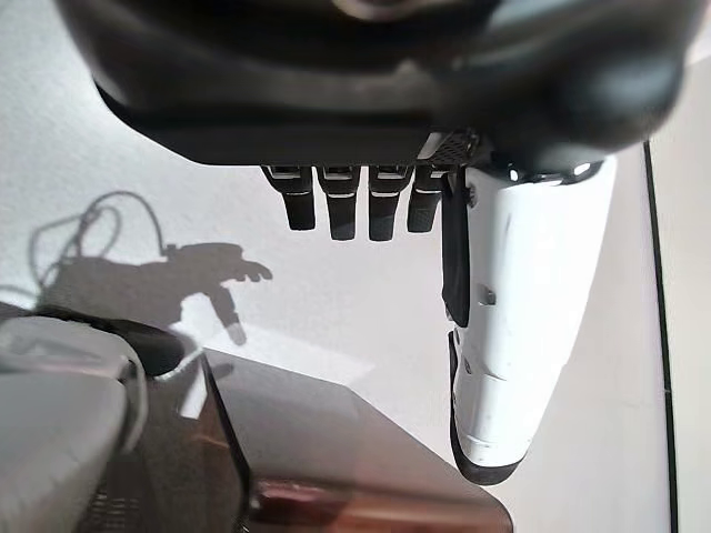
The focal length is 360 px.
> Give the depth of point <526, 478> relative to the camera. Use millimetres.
About 912 millimetres.
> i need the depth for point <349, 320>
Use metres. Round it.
Roughly 0.69 metres from the viewpoint.
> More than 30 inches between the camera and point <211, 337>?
no
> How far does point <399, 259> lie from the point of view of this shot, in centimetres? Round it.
78 centimetres or so.
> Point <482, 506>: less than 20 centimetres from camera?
no
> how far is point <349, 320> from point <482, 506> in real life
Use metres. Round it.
About 0.41 metres, straight-line.
